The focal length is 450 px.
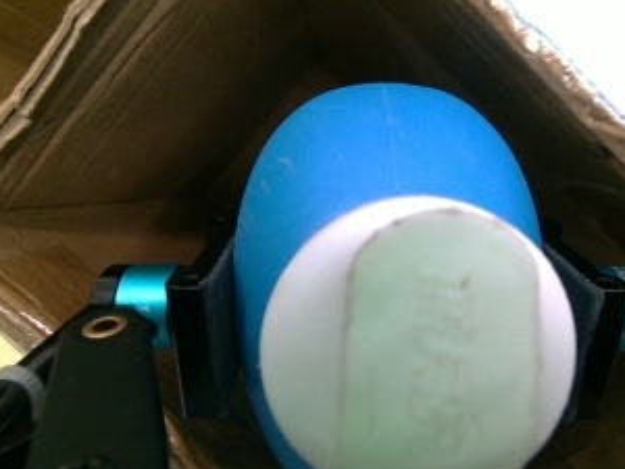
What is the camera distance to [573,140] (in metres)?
0.082

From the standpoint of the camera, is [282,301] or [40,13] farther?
[40,13]

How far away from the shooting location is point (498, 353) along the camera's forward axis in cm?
6.0

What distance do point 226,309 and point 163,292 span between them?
1.2 centimetres

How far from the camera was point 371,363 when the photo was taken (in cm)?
6.1

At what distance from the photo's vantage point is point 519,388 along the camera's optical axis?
61mm

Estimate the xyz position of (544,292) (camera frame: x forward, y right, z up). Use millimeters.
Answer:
(60, 32, -8)

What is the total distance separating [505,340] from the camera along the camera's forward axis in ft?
0.197

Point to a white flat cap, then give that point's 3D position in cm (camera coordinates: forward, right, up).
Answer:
(386,240), at (5.9, 1.0, -0.1)

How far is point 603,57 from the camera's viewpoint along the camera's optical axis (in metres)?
0.218

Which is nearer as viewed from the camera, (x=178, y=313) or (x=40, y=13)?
(x=178, y=313)

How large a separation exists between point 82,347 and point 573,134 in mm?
91

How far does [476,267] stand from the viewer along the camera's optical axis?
2.32 inches

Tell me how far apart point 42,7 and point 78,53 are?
152 mm

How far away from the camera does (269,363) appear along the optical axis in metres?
0.064

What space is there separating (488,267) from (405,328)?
0.014 meters

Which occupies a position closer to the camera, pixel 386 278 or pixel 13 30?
pixel 386 278

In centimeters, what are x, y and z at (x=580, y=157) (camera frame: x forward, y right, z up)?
(8.7, 5.3, 1.5)
